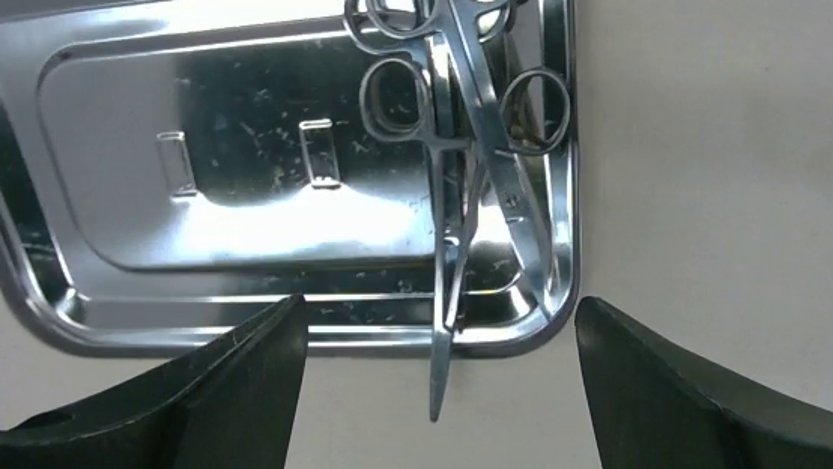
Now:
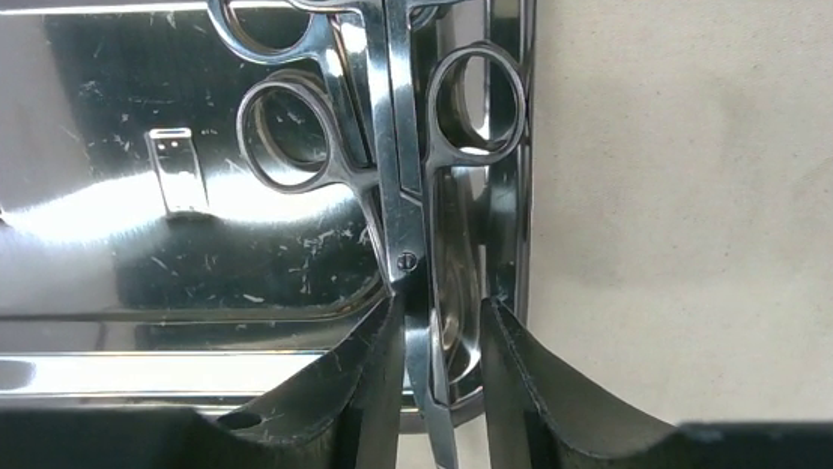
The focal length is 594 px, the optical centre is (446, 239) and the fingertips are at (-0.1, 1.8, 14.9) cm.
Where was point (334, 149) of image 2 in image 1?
[423, 117]
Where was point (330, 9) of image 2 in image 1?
[423, 32]
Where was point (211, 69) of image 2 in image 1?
[345, 76]
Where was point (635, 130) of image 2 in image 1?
[669, 119]
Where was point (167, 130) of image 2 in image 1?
[313, 122]
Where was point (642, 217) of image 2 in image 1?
[680, 186]
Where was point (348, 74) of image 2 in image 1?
[435, 81]
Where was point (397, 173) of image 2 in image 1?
[485, 137]
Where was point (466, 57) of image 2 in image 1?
[529, 78]
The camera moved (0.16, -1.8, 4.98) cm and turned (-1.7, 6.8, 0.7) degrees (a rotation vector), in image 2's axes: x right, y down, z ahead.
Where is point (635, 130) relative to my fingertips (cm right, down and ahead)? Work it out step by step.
In image 1: (669, 119)
Lens distortion: small
With the camera's turn undone = (669, 119) rotated by (1.7, -6.8, -0.7) degrees = (591, 103)
Parallax in x = 591 - 635 = -44 px
Pixels from centre = 591 - 446 = 145 px
Depth = (focal length * move right - pixels from centre * move ahead) / parallax = (594 * 0.16 - 145 * 4.98) / (-44) = (95.04 - 722.1) / (-44) = -627.06 / (-44) = 14.3 cm
Right of the camera = (x - centre x) * depth / focal length = (635 - 446) * 14.3 / 594 = 4.6 cm
Down from the camera = (y - centre y) * depth / focal length = (130 - 239) * 14.3 / 594 = -2.6 cm
From the fingertips = (right, down, depth) - fingertips = (4.6, -2.6, 14.3) - (-0.1, 1.8, 14.9) = (4.7, -4.4, -0.6) cm
Would closing now pinch that exact spot? no
